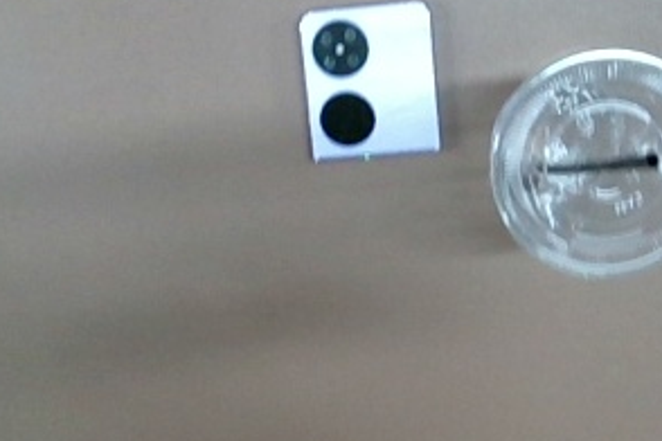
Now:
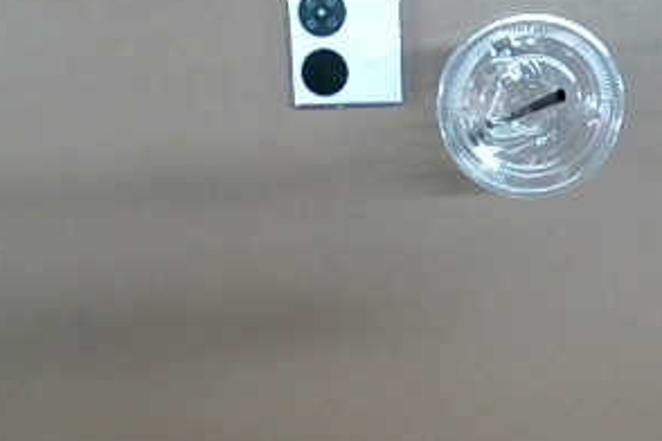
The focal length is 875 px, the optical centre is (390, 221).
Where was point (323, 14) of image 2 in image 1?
[341, 51]
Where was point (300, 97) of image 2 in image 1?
[320, 149]
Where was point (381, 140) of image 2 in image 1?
[417, 192]
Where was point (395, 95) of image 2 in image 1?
[431, 142]
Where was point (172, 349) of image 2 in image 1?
[189, 440]
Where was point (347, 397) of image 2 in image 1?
out of view
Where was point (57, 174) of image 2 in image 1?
[46, 249]
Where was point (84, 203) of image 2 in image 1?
[79, 280]
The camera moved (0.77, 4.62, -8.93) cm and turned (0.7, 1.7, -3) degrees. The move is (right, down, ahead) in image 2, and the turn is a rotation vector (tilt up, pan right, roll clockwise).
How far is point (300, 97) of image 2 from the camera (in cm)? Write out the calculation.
Match in image 1: (320, 149)
Lens distortion: small
Without the rotation = (320, 149) rotated by (-0.7, -1.7, 3) degrees = (297, 155)
Disparity in y = 155 − 97 = 58 px
Pixels from centre = 155 − 221 = -66 px
Depth = (focal length × move down − pixels from centre × move ahead) / disparity = (875 × 4.62 − (-66) × (-8.93)) / 58 = (4042.5 − 589.38) / 58 = 3453.12 / 58 = 59.5 cm
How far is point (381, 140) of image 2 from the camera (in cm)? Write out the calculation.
Match in image 1: (417, 192)
Lens distortion: small
Without the rotation = (417, 192) rotated by (-0.7, -1.7, 3) degrees = (392, 203)
Disparity in y = 203 − 140 = 63 px
Pixels from centre = 203 − 221 = -18 px
Depth = (focal length × move down − pixels from centre × move ahead) / disparity = (875 × 4.62 − (-18) × (-8.93)) / 63 = (4042.5 − 160.74) / 63 = 3881.76 / 63 = 61.6 cm
